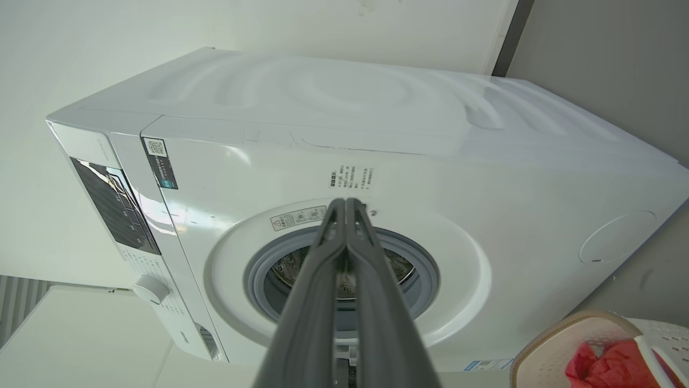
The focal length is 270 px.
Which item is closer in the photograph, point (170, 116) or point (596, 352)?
point (170, 116)

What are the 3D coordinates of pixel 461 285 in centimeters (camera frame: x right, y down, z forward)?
(21.4, 17.1, 47.4)

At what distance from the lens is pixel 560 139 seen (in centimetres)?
37.7

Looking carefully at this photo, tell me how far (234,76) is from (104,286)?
1.658 meters

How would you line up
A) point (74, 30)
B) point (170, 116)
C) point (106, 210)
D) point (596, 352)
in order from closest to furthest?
1. point (170, 116)
2. point (106, 210)
3. point (596, 352)
4. point (74, 30)

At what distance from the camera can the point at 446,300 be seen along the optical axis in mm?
502

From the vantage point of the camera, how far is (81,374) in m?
1.045

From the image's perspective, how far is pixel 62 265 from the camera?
1315 mm

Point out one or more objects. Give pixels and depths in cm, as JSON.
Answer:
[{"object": "machine", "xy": [377, 161], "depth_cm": 29.4}]

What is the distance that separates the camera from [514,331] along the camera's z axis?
543 mm

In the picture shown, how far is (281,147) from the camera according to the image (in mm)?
285

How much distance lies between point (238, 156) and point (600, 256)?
556 mm

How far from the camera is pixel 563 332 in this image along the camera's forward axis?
0.404 m

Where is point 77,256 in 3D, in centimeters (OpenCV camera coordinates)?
(-130.9, 32.8, 126.4)

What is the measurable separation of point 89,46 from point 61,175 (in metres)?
0.536

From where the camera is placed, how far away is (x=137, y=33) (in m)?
0.737

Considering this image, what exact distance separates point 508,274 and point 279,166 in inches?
15.47

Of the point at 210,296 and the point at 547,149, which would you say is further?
the point at 210,296
